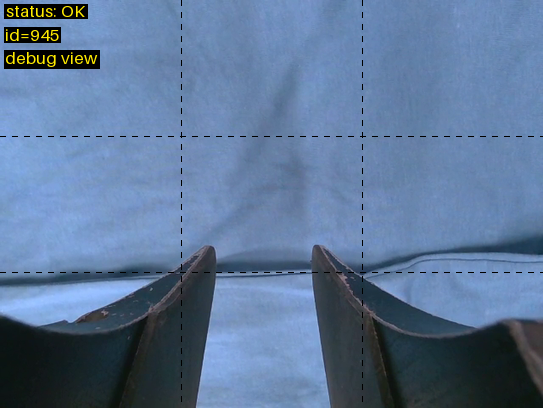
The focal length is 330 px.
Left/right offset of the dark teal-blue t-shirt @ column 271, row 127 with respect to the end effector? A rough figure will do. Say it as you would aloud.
Right four millimetres.
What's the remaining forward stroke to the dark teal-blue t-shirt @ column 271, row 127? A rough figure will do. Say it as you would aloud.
Seventy-six millimetres.
